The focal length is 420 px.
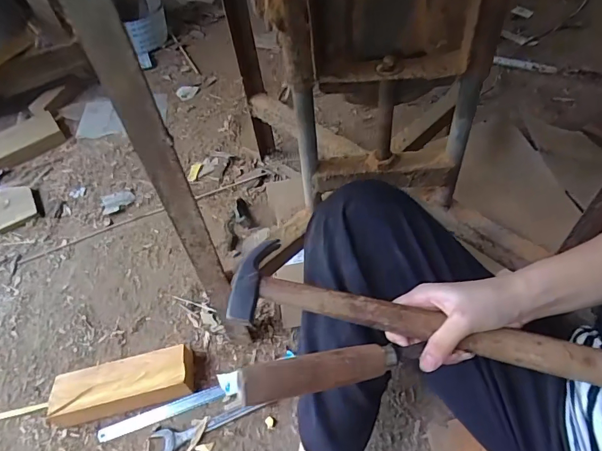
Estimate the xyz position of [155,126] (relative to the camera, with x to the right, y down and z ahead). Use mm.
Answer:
(-126, -86, 370)

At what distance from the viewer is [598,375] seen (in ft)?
1.167

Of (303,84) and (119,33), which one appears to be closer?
(119,33)

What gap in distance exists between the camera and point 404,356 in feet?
1.266

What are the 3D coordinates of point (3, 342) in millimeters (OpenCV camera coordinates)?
(-550, 216, 803)

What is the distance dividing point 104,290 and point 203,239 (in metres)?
0.458

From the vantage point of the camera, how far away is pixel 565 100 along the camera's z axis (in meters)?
1.111

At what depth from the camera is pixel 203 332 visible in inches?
29.89

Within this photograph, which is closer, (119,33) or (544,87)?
(119,33)

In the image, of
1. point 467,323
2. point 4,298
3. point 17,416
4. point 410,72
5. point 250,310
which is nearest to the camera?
point 467,323

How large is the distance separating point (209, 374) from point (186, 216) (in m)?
0.355

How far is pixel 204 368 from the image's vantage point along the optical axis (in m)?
0.716

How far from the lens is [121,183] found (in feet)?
3.428

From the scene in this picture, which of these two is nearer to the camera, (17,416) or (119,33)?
(119,33)

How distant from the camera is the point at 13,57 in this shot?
3.944ft

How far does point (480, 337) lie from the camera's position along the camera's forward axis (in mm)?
376

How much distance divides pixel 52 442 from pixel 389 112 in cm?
71.4

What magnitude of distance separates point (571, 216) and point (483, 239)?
24.9 centimetres

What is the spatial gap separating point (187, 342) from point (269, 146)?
50.9 centimetres

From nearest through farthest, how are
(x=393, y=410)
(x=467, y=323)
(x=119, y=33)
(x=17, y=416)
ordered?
(x=119, y=33), (x=467, y=323), (x=393, y=410), (x=17, y=416)

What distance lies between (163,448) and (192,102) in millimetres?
934

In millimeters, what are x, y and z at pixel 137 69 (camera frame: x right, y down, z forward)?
(-124, -119, 324)

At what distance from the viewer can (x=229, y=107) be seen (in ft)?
3.991
